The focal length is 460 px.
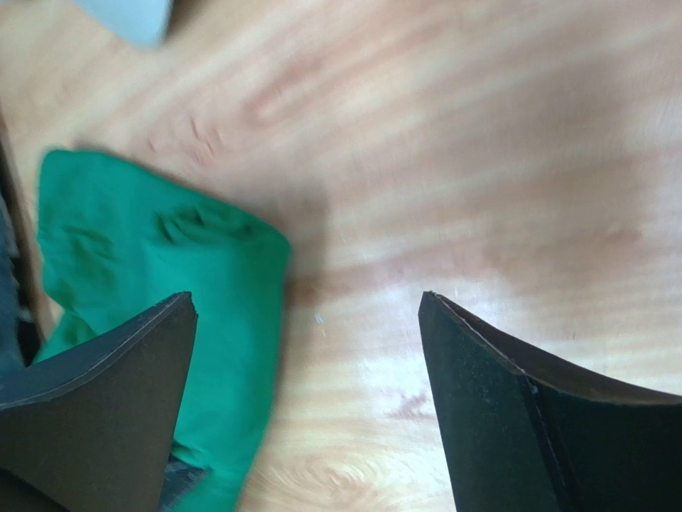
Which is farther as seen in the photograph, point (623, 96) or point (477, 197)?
point (477, 197)

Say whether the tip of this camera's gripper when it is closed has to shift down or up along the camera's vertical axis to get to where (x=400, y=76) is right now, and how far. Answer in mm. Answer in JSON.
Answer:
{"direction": "up", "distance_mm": 90}

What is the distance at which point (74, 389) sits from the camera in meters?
0.074

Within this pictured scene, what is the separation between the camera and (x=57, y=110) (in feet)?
1.050

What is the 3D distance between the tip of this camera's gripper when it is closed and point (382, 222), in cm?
7.0

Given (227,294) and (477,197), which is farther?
(227,294)

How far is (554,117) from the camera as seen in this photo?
16.4 cm

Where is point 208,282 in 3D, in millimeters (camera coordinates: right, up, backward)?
(-64, -13, -216)

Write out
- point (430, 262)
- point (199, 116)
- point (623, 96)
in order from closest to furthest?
point (623, 96)
point (430, 262)
point (199, 116)

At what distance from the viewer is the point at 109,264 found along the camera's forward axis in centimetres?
29.4

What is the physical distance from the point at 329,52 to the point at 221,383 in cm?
16.4

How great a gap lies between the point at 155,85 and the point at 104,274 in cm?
12.7

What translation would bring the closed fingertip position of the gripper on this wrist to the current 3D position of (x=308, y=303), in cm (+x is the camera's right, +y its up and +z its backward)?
(-0.5, -0.7, -8.3)

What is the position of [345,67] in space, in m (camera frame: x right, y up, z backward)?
(0.002, 0.083, -0.200)

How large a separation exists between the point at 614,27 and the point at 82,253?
0.311 m

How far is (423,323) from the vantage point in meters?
0.147

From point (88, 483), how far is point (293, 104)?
0.593ft

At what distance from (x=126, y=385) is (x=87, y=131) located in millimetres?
275

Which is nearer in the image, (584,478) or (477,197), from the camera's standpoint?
(584,478)

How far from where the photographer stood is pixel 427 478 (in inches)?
8.44

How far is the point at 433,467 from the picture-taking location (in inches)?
8.34

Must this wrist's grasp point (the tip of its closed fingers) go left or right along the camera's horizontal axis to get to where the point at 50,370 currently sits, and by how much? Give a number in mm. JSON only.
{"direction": "left", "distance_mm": 44}

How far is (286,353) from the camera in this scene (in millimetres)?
246

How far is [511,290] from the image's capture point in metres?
0.181

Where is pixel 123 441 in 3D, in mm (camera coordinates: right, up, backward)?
(-45, -38, -91)

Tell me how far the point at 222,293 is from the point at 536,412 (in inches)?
6.51

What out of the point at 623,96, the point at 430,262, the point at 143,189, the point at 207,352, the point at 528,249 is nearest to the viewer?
the point at 623,96
